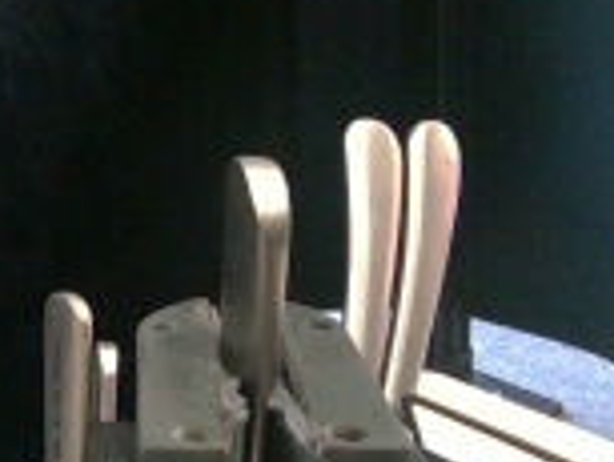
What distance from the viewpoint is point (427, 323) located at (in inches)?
9.88

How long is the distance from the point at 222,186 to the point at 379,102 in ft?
0.945

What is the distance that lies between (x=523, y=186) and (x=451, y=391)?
2.967 ft

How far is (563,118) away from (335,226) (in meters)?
0.370

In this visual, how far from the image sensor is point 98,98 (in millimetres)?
1122

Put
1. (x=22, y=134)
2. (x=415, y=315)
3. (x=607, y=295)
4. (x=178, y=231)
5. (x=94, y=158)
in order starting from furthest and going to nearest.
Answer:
1. (x=607, y=295)
2. (x=178, y=231)
3. (x=94, y=158)
4. (x=22, y=134)
5. (x=415, y=315)

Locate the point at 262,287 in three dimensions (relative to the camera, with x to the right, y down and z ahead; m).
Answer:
(-0.005, 0.006, 0.095)

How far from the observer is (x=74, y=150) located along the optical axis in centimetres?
111.2

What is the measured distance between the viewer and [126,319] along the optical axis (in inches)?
48.47

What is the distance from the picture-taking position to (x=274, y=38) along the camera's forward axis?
4.409 ft

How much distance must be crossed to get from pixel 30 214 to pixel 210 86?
0.331 m

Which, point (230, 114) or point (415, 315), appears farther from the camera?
point (230, 114)

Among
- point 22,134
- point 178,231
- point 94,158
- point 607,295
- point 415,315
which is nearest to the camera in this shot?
point 415,315

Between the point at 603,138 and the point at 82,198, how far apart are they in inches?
28.49

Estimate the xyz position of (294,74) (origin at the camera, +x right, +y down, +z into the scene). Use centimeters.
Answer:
(-2.4, -23.6, 137.6)

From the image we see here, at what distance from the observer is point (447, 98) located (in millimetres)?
1396

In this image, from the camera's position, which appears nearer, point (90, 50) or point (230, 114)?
point (90, 50)

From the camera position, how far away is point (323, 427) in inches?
3.21

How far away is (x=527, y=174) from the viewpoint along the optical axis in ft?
4.567

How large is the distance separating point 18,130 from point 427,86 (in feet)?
2.085

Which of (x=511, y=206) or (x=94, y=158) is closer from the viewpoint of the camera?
(x=94, y=158)

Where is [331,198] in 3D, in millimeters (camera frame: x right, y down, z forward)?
(33, -49, 1436)

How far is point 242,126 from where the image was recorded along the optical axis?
132.5 cm
